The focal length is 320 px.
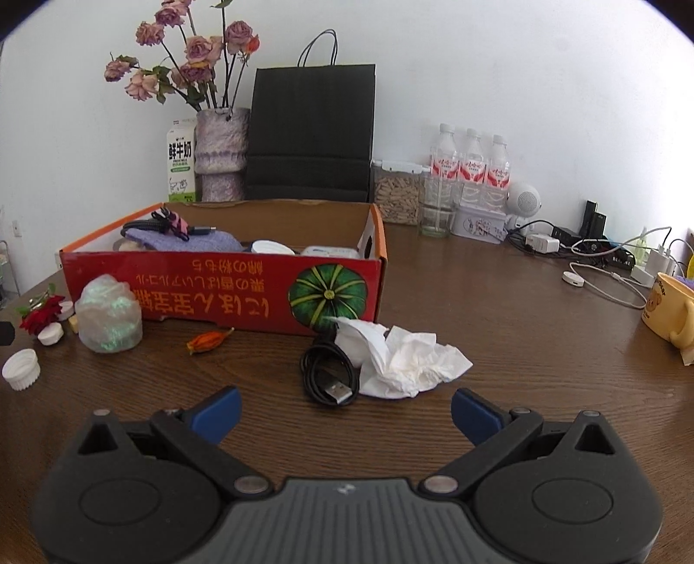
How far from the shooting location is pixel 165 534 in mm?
37

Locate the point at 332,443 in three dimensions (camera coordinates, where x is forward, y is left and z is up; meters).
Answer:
(0.174, 0.009, -0.074)

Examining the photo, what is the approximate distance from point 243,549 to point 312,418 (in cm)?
15.4

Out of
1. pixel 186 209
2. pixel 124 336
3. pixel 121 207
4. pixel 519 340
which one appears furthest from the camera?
pixel 121 207

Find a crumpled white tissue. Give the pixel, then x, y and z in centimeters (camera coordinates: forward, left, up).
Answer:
[403, 360], at (21.0, -3.7, -3.1)

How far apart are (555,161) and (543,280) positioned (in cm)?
41.3

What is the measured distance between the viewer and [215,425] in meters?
0.103

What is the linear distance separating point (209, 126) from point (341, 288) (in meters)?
0.571

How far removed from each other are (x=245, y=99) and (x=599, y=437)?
843 millimetres

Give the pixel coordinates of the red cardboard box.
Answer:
(225, 286)

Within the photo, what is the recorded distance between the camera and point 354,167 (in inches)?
22.88

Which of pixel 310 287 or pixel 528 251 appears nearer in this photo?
pixel 310 287

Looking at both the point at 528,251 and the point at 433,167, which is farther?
the point at 433,167

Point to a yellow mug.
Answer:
(670,310)

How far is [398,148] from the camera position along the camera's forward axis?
0.652 metres

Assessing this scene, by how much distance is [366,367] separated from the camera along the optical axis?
0.711ft

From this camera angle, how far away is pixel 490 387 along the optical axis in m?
0.222

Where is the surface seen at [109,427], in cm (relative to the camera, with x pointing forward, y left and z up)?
(6.6, 6.5, -3.1)

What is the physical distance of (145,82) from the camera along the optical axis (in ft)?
1.388

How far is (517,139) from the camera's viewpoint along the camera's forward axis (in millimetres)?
594

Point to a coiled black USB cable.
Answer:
[327, 375]
